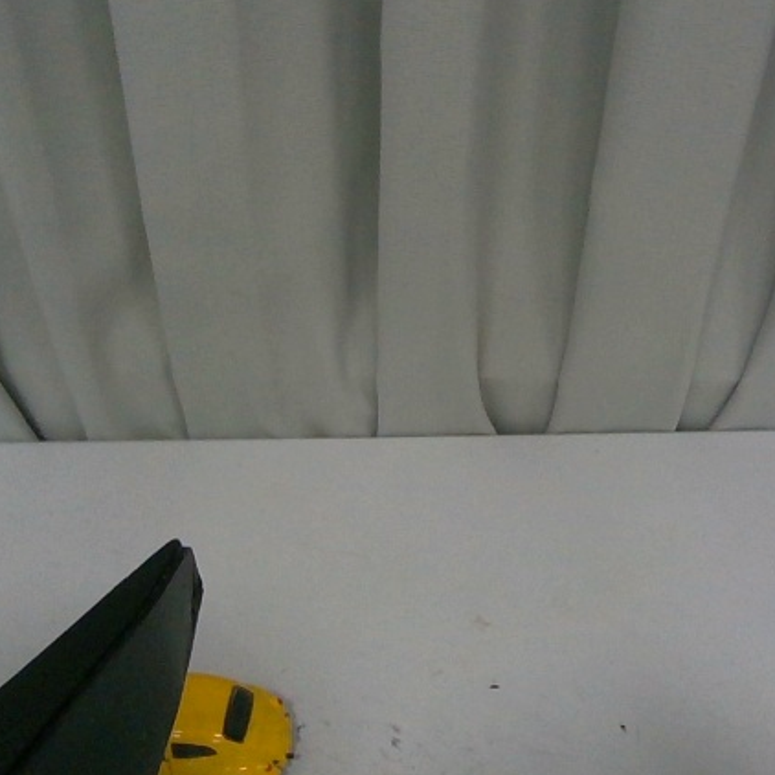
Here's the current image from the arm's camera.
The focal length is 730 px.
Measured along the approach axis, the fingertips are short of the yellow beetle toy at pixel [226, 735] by 13 centimeters.
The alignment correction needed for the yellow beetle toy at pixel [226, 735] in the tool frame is 9 centimeters left and 23 centimeters down.
